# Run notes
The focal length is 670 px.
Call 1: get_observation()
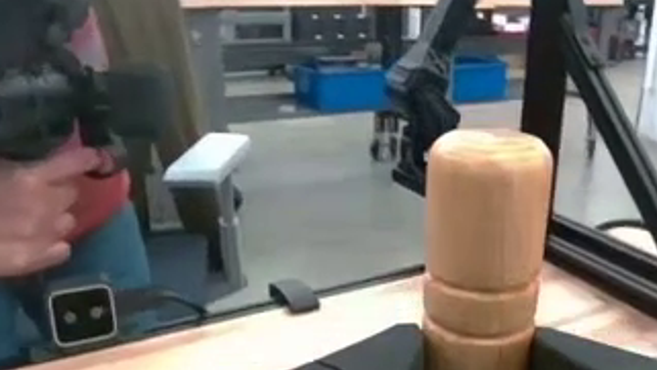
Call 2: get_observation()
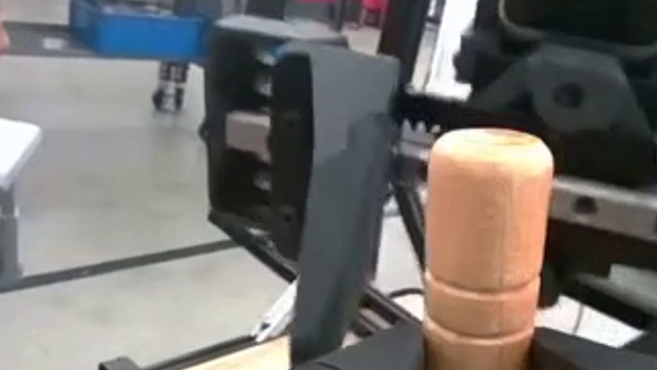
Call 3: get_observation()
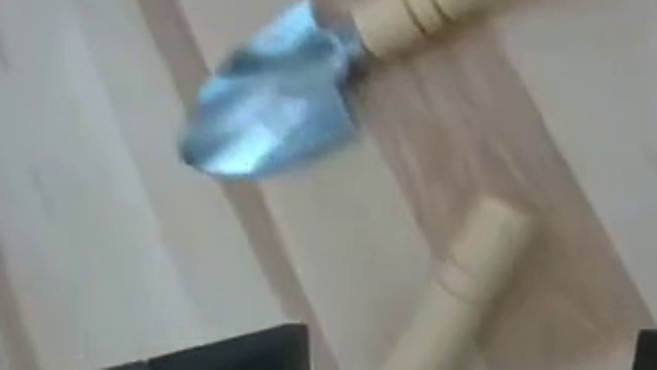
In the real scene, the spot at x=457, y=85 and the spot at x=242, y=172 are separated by 0.07 m, point to point.
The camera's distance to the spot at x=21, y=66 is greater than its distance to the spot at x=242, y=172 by 0.06 m.
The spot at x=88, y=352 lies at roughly 0.24 m from the camera.
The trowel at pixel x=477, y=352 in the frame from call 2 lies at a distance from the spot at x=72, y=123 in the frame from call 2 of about 3.57 m.
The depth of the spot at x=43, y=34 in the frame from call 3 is 0.27 m.
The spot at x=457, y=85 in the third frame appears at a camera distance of 0.18 m.
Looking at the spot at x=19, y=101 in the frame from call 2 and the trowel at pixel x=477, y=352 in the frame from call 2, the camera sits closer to the trowel at pixel x=477, y=352 in the frame from call 2.
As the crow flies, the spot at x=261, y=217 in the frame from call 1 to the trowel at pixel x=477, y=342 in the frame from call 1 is 3.00 m.
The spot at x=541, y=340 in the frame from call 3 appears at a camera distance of 0.16 m.
